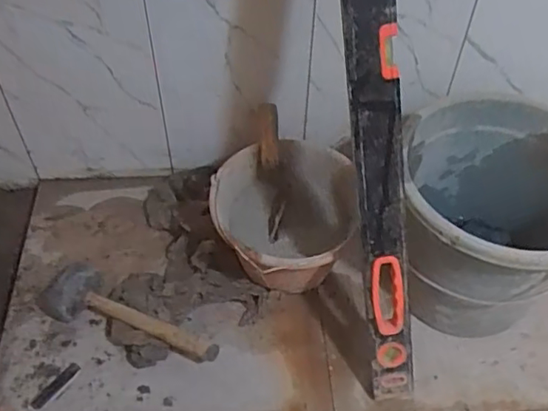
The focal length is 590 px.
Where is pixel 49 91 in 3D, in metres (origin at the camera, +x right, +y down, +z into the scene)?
(-0.382, -0.194, 1.014)

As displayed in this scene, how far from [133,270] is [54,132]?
292 mm

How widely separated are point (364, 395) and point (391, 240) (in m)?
0.27

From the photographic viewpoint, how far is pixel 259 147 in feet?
3.23

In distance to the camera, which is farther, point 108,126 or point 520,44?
point 108,126

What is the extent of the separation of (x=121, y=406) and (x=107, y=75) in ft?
1.75

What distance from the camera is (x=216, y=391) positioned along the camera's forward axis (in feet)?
2.91

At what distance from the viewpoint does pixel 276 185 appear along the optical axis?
40.42 inches

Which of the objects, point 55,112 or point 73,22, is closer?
point 73,22

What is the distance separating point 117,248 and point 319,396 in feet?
1.51

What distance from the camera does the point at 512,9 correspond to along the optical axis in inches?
35.47

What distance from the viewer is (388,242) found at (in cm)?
75.7

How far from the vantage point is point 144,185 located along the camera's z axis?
1150 millimetres

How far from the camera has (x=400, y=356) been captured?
0.84 metres

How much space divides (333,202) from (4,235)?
0.67m

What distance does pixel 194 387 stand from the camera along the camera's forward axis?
0.89 metres

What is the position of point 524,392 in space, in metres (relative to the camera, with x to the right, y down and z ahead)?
(0.379, 0.283, 0.892)

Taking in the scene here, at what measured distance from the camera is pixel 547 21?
0.92 m

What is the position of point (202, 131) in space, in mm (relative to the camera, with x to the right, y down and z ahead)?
(-132, -135, 1091)

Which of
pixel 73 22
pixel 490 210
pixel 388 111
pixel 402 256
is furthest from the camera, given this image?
pixel 490 210

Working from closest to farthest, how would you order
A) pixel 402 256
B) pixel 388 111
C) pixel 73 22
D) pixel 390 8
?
pixel 390 8, pixel 388 111, pixel 402 256, pixel 73 22

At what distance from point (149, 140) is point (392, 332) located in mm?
577

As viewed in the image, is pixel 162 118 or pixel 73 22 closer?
pixel 73 22
